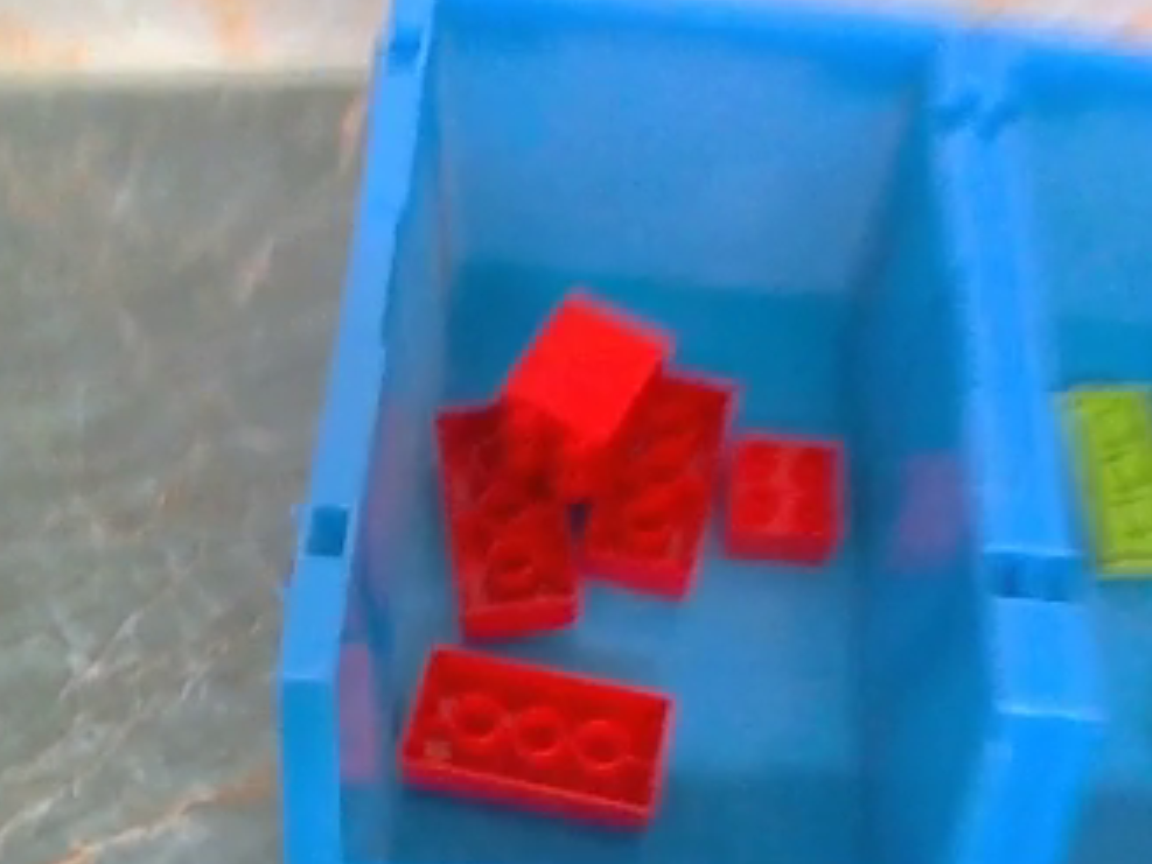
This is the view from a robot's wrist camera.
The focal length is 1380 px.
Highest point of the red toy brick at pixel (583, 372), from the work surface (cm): 5.9
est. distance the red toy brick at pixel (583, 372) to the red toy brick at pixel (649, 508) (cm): 4.6
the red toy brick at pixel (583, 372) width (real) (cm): 3.1
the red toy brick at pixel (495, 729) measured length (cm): 6.5
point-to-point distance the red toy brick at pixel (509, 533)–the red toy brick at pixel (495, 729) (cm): 5.5
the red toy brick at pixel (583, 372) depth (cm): 36.2
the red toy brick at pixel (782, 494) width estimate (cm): 3.3
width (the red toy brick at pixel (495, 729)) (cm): 3.4
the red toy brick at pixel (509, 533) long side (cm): 6.4
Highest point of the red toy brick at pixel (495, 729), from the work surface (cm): 2.7
